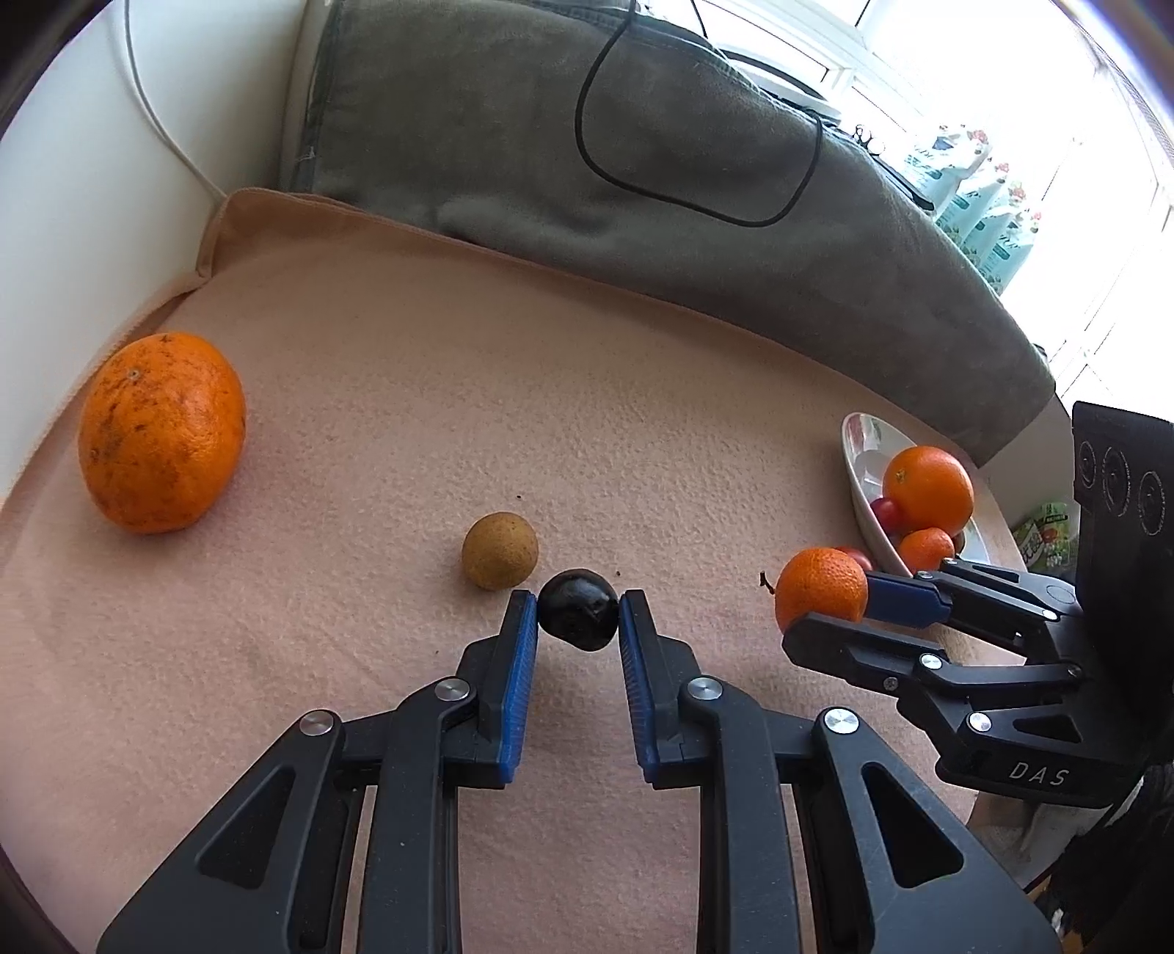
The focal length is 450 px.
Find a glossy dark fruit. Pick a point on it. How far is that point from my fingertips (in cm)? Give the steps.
Where the fingertips would meet: pixel (577, 605), depth ≈ 13.1 cm
Glossy dark fruit: pixel (578, 618), depth ≈ 11.6 cm
Forward = object depth − fingertip depth = 11.6 − 13.1 = -1.5 cm
Right of the fingertips ≈ 0.0 cm
Down from the fingertips ≈ 0.0 cm
Straight-line distance = √(forward² + right² + down²) = √((-1.5)² + 0.0² + 0.0²) = 1.5 cm
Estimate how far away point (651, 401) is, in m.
0.242
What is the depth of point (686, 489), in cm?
20.8
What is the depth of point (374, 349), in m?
0.195
